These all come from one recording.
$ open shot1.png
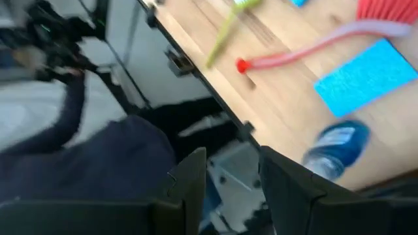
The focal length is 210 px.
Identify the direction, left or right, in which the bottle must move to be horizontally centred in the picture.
left
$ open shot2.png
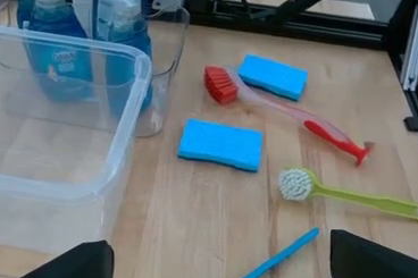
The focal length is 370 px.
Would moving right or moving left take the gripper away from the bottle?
right
